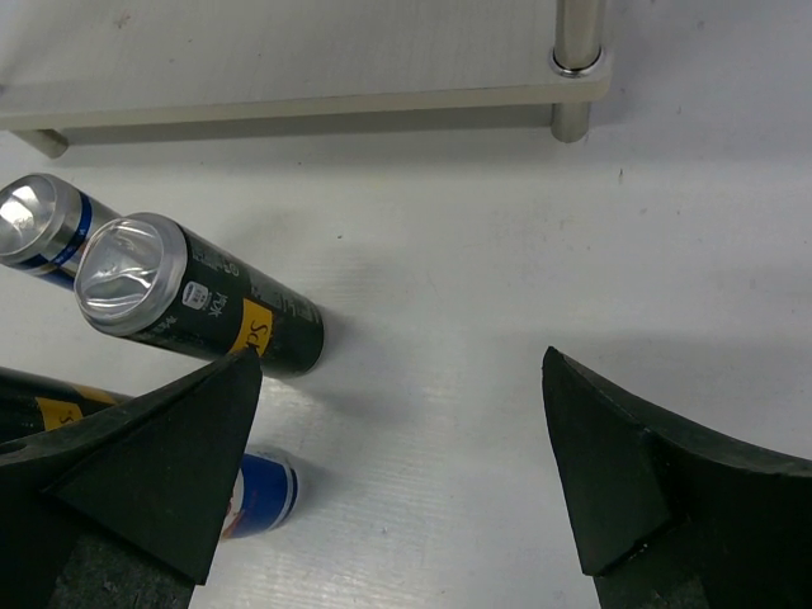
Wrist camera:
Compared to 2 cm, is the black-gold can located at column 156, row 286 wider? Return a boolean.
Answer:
True
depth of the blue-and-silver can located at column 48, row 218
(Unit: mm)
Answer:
It's 245 mm away.
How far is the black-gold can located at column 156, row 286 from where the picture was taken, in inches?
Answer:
Approximately 8 in.
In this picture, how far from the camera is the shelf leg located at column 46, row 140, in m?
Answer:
I'd say 0.44 m.
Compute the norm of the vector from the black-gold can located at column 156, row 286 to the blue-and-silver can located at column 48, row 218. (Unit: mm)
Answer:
About 96 mm.
